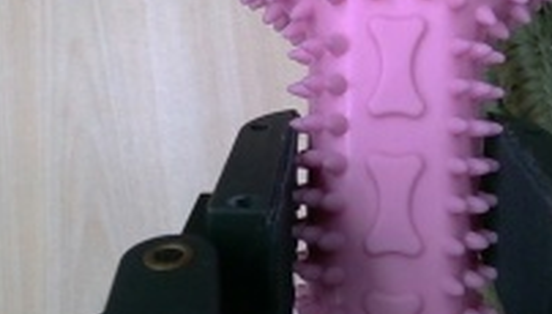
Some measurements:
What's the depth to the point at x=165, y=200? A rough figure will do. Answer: 28 cm.
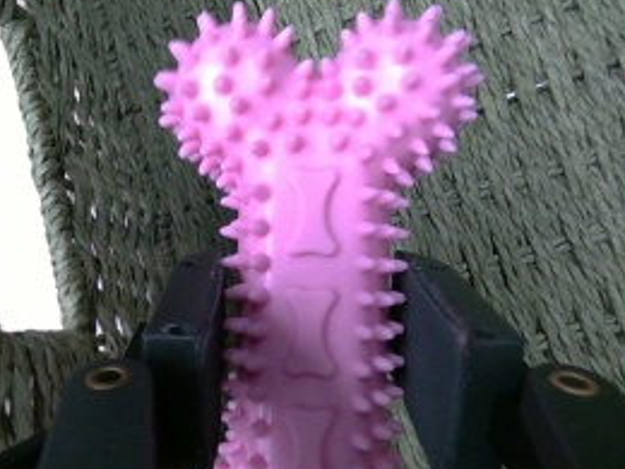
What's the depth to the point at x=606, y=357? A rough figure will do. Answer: 16 cm.
